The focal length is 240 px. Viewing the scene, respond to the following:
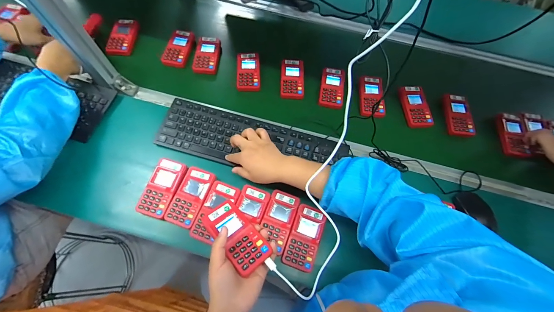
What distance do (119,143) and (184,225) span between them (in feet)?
0.819

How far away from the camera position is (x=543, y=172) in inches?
21.29

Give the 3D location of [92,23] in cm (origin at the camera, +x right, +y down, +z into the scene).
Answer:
(-48.8, -34.9, 63.5)

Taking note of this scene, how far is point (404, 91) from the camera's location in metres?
0.628

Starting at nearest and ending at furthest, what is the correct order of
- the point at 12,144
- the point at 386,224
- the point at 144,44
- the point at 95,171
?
the point at 386,224
the point at 12,144
the point at 95,171
the point at 144,44

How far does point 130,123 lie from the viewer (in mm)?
565

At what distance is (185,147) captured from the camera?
1.785ft

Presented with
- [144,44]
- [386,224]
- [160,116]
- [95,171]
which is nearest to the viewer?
[386,224]

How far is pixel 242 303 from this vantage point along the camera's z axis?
0.327m

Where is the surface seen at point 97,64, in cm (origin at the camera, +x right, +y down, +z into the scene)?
(-40.1, -20.4, 53.8)

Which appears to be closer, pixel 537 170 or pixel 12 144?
pixel 12 144

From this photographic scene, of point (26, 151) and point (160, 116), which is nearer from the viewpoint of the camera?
point (26, 151)

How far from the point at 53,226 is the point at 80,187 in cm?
24.0

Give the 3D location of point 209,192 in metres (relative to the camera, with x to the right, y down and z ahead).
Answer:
(-0.140, 0.075, 0.498)

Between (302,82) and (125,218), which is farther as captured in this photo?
(302,82)

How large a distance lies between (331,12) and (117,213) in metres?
0.798

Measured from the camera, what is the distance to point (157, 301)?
748 mm

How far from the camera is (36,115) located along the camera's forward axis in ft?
1.470

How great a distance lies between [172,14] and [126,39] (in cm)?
17.6

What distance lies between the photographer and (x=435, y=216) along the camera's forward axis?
29.6 centimetres

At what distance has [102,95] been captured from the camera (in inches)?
23.02

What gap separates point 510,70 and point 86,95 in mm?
1107

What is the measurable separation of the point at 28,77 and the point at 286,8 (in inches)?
26.95
